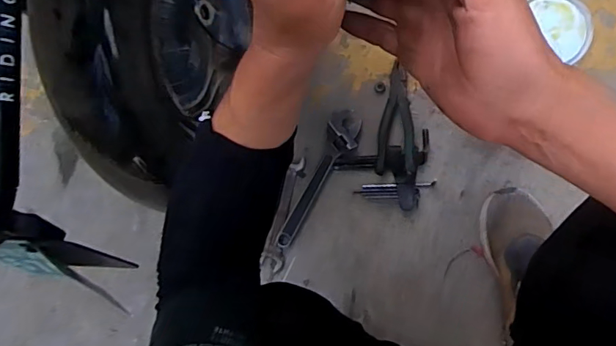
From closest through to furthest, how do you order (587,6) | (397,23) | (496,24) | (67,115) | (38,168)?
(496,24) → (397,23) → (67,115) → (587,6) → (38,168)

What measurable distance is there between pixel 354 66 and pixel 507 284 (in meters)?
0.41

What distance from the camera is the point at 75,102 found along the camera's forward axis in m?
0.44

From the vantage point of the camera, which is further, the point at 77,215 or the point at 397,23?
the point at 77,215

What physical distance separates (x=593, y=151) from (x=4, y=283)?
82.6 centimetres

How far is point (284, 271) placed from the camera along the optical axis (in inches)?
30.24

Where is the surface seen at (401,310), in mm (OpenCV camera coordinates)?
(150, 218, 748)

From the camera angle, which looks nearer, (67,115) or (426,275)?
(67,115)

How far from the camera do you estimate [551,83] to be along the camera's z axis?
0.730 ft

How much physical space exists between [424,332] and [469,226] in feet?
0.60

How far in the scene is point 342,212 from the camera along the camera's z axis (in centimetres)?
75.9

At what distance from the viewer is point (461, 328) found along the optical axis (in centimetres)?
73.1

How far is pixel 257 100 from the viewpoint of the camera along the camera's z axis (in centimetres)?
29.3

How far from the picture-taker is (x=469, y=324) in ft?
2.39

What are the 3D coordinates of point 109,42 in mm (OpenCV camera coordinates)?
(-173, -116, 436)

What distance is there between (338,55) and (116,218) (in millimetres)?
444

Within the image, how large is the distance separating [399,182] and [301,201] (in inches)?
6.26

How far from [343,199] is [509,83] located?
0.54 metres

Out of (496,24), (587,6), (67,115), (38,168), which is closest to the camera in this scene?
(496,24)

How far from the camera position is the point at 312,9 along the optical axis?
0.21m

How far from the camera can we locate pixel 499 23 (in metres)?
0.21

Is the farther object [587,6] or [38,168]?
[38,168]

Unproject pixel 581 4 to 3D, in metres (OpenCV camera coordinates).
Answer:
(0.422, -0.260, 0.672)
